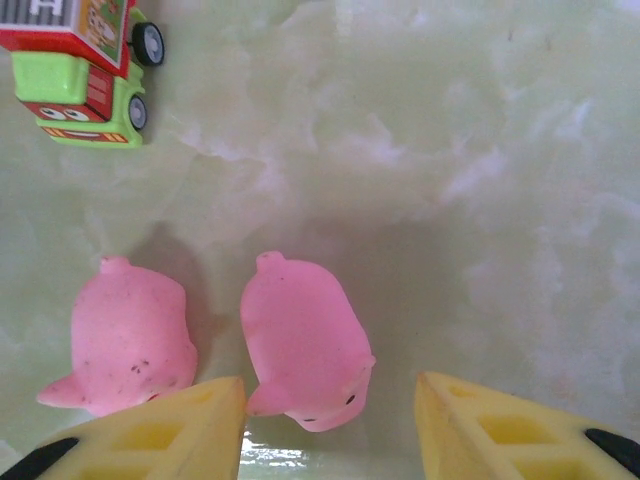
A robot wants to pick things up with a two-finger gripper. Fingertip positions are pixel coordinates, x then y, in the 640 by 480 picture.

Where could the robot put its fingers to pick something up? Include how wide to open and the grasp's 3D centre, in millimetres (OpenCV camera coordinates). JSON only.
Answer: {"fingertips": [[225, 373], [391, 296]], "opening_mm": 54, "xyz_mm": [-5, 28, 113]}

